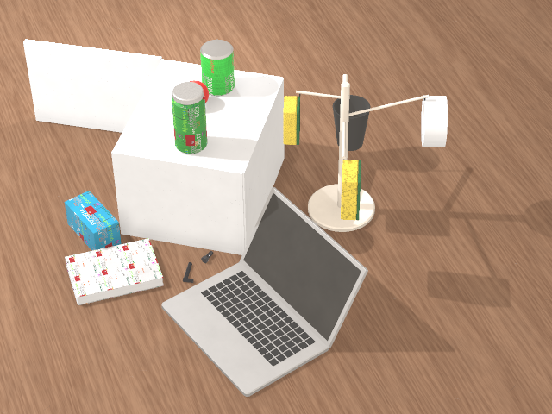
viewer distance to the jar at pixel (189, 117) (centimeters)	283
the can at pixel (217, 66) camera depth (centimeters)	299
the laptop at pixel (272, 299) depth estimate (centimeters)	290
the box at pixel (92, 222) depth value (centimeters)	300
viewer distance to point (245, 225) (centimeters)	296
